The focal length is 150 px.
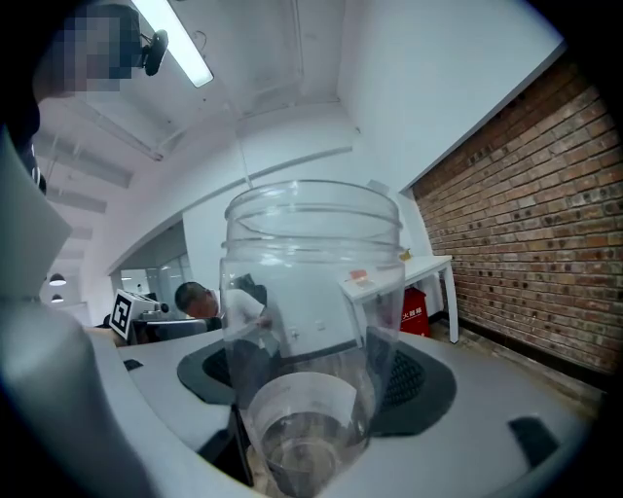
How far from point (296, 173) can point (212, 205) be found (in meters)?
1.036

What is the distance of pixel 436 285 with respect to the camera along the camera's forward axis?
1.198 metres

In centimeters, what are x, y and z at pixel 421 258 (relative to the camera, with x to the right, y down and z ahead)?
(95.0, 6.2, 108.8)

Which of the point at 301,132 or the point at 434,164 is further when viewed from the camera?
the point at 301,132

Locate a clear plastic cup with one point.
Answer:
[312, 320]

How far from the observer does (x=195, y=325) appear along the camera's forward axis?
157 millimetres

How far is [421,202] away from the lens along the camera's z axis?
1.154m

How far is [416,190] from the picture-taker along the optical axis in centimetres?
117.3

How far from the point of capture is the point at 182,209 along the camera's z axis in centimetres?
146.7

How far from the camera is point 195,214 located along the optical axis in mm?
1498

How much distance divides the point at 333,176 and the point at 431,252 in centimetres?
126.4

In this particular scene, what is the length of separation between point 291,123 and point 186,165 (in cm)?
152.7

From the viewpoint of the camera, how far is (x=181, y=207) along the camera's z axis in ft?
4.767

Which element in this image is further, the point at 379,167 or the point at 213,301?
the point at 379,167

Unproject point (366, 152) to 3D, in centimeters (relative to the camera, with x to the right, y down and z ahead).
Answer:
(57.5, -103.1, 131.0)

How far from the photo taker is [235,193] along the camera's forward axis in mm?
1483

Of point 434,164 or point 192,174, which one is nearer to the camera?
point 434,164

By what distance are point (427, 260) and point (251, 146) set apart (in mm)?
2133
